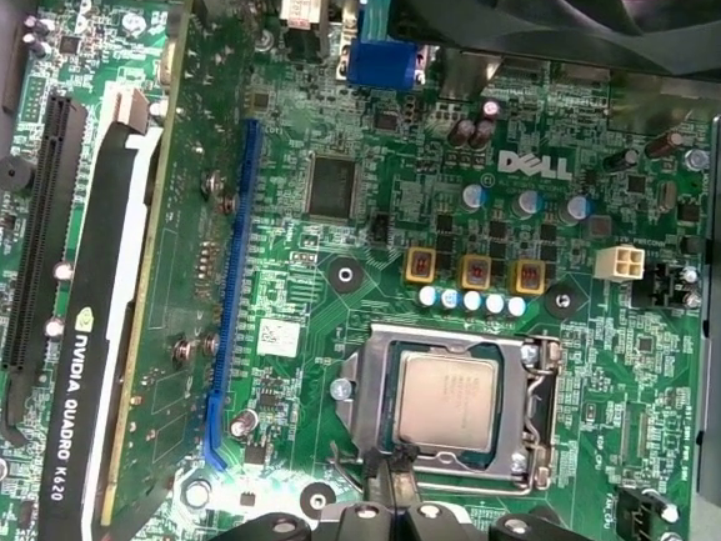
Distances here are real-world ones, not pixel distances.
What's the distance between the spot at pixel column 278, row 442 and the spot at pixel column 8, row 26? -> 0.169 m
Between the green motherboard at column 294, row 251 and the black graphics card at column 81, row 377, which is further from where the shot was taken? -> the green motherboard
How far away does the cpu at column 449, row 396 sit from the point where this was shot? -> 0.161 m
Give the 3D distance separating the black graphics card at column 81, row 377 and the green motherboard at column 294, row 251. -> 0.085 m
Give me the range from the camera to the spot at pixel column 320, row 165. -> 0.169 m
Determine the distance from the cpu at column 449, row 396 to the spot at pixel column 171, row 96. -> 0.119 m
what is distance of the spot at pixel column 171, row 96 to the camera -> 0.097 m
